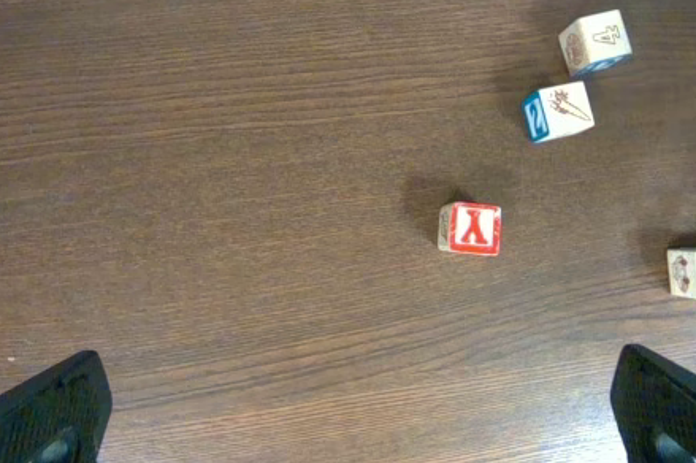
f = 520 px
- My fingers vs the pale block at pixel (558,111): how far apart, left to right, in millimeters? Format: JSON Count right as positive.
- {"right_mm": 123}
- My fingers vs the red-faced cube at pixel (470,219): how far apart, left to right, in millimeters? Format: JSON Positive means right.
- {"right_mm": 64}
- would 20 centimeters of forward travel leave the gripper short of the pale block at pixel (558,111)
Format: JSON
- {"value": true}
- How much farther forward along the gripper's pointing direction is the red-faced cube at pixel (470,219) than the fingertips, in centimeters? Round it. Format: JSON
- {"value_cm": 20}
